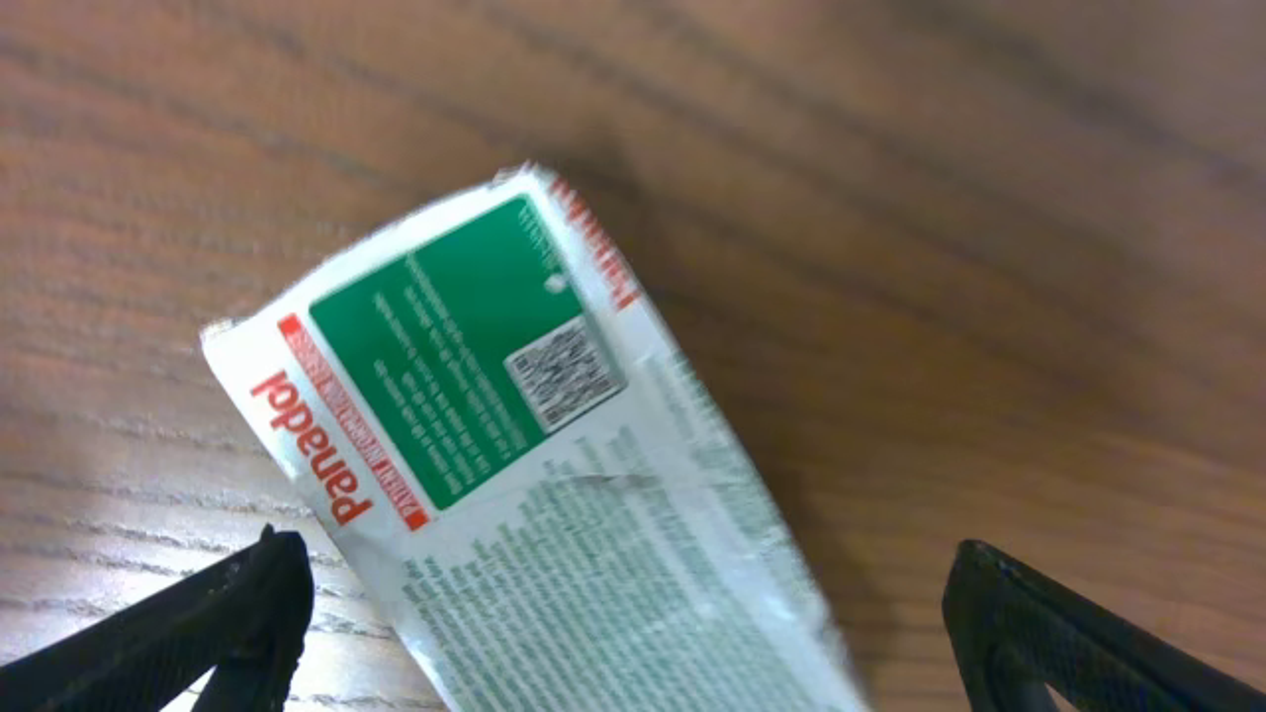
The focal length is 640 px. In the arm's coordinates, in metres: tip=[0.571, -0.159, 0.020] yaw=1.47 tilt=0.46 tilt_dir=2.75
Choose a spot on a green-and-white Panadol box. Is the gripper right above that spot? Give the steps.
Green-and-white Panadol box: pixel (471, 398)
Where the gripper would land: (624, 585)
Error right in the image ~ -0.023 m
Error up in the image ~ 0.028 m
Image right, in the arm's axes = (cos(yaw), sin(yaw)) = (cos(1.47), sin(1.47)) = (0.101, 0.995)
Image up, in the arm's axes = (-sin(yaw), cos(yaw)) = (-0.995, 0.101)
Move = error right * image right + error up * image up = -0.023 * (0.101, 0.995) + 0.028 * (-0.995, 0.101) = (-0.030, -0.020) m
Goal = tip + move = (0.571, -0.159) + (-0.030, -0.020) = (0.541, -0.179) m
Distance to move = sqrt((-0.030)**2 + (-0.020)**2) = 0.036 m
Lined up (within 0.02 m)? 0.036 >= 0.02, so no
